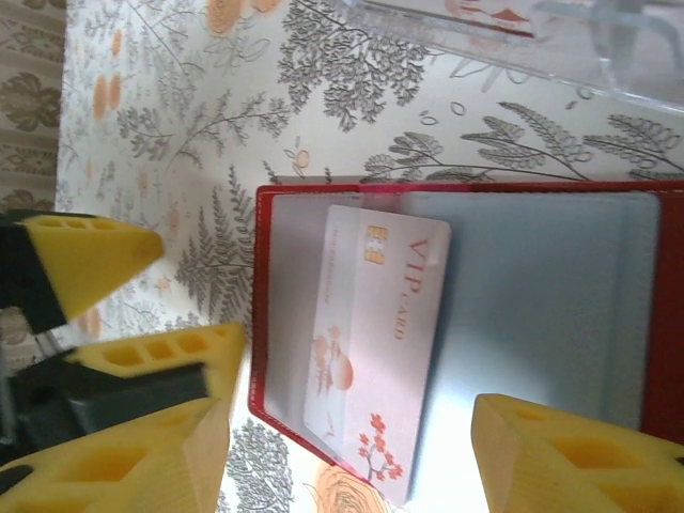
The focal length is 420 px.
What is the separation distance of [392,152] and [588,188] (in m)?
0.063

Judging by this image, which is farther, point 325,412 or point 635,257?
point 325,412

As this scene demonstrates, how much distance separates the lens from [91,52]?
1.280 feet

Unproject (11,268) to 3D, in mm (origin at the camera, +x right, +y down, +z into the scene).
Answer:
(-155, 6, 191)

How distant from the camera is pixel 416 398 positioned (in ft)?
0.406

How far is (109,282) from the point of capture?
8.78 inches

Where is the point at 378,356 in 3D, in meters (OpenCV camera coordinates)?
(0.011, 0.032, 0.133)

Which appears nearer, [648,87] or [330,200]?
[648,87]

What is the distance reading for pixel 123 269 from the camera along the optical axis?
22.5 cm

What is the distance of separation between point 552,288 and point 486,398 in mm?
34

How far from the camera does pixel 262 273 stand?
0.183 meters

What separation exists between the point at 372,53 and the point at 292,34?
0.052m

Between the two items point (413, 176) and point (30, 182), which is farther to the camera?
point (30, 182)

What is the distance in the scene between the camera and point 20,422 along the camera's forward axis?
0.360 feet

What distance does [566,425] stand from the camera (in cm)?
7.4

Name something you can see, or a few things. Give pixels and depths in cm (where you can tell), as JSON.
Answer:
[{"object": "pale pink credit card", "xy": [373, 343], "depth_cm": 13.5}, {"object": "clear stand", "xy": [503, 43]}, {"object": "red card holder", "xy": [556, 277], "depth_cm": 10.0}]

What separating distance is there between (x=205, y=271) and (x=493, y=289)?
6.66 inches

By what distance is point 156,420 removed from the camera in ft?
0.260
